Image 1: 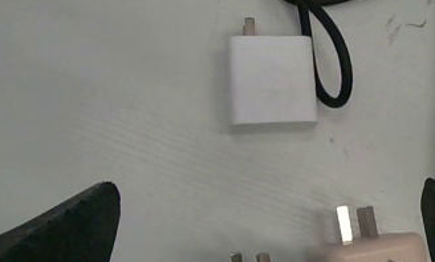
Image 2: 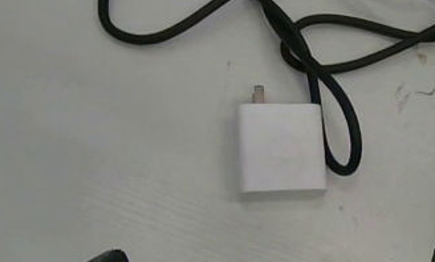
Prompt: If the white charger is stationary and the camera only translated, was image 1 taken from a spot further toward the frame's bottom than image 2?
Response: yes

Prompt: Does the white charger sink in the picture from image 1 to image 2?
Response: yes

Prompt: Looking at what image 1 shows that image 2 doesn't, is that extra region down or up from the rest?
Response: down

